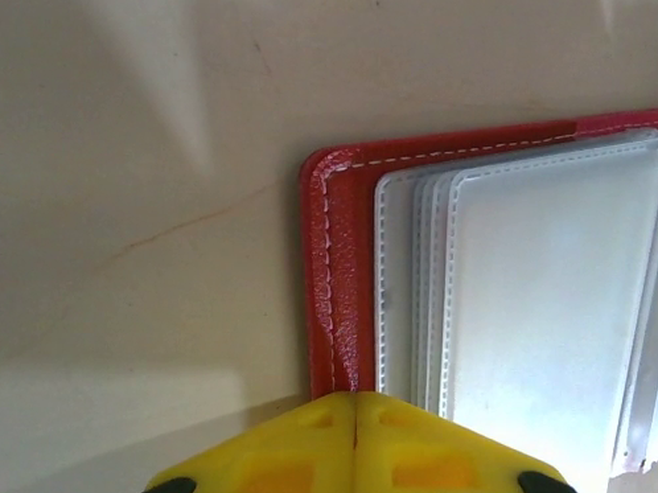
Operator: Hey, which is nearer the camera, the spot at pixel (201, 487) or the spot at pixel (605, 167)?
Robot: I'd say the spot at pixel (201, 487).
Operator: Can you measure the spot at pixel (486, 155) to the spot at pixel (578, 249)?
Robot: Straight line: 0.029 m.
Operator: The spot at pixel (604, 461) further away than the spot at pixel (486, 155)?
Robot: Yes
